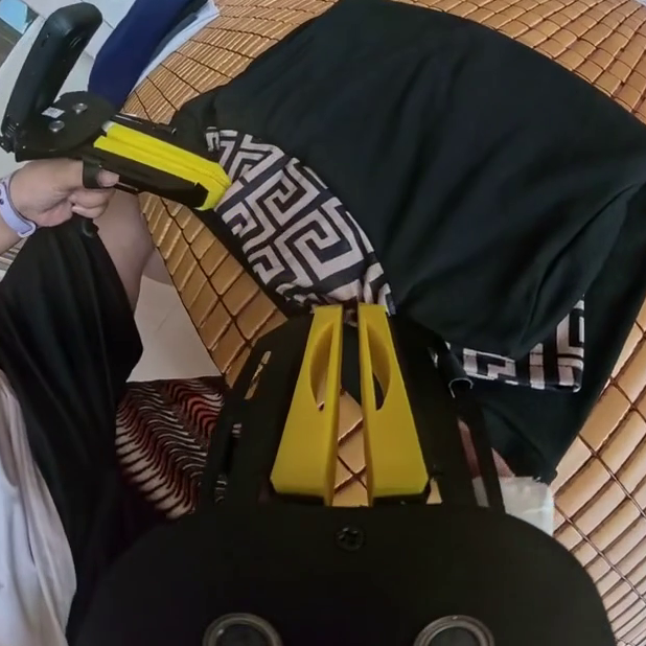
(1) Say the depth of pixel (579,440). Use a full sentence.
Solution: Along the camera's viewing axis, pixel (579,440) is 12.2cm out.
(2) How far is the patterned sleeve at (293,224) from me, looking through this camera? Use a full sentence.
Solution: From the lens, the patterned sleeve at (293,224) is about 19.0cm away.
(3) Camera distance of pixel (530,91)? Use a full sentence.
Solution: The distance from the camera to pixel (530,91) comes out to 14.4cm.
